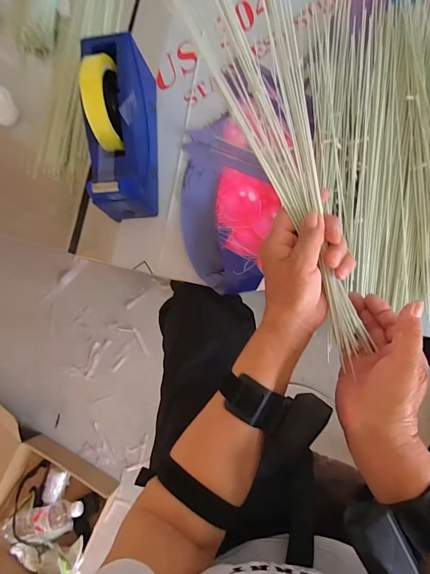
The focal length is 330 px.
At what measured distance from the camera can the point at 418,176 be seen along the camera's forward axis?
402 mm

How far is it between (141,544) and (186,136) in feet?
1.52

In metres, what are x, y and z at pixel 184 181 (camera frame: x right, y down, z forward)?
(-0.043, -0.149, 0.470)

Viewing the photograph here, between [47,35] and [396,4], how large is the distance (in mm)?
490

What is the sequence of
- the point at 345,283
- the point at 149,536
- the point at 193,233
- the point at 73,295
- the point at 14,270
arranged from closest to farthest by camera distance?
the point at 149,536 < the point at 345,283 < the point at 193,233 < the point at 73,295 < the point at 14,270

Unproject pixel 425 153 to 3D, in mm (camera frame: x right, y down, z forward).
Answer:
(254, -161, 401)

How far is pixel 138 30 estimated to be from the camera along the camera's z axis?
499 mm

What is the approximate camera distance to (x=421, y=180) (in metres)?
0.40

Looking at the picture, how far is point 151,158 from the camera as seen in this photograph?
449 mm

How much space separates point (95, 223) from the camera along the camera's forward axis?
484 millimetres

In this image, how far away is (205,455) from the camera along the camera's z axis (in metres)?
0.29

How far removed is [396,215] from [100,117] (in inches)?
14.45

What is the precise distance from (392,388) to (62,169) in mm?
504

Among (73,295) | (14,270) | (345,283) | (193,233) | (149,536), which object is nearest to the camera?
(149,536)

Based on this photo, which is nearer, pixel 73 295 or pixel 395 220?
pixel 395 220

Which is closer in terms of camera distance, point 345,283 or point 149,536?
point 149,536

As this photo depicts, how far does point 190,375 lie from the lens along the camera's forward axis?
1.377 ft

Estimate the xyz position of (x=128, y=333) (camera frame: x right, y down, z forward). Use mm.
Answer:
(-242, 130, 926)

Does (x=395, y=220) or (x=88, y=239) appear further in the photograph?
(x=88, y=239)

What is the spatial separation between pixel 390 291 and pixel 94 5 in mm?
590

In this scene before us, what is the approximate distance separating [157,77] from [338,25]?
256mm

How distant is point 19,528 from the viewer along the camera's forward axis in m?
0.87

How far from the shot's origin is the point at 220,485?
286 mm
